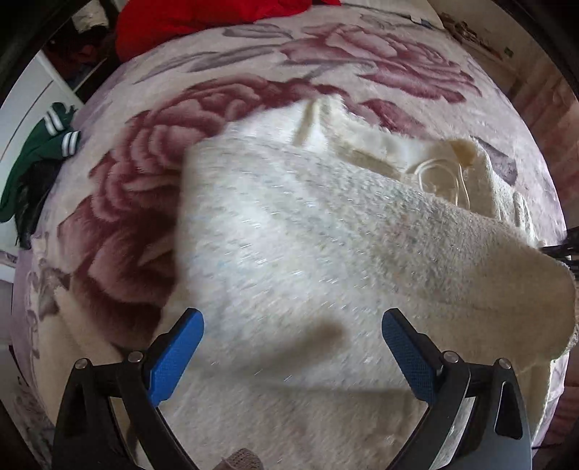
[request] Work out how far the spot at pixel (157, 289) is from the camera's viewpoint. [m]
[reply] about 0.179 m
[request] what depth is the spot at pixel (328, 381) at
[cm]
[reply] about 12.3 cm
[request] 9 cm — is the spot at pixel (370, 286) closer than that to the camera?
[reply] no
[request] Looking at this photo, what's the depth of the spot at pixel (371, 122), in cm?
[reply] about 22.6 cm
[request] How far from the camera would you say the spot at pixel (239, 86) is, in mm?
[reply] about 266 mm
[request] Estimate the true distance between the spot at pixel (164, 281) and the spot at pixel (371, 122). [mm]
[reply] about 283 mm
